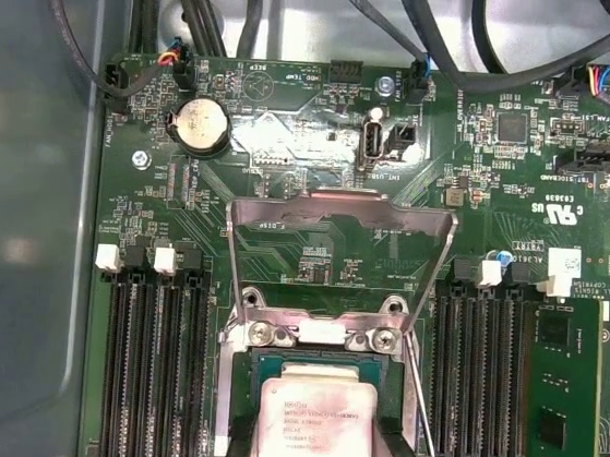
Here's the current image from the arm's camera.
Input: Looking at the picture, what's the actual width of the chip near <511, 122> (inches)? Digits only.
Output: 0.5
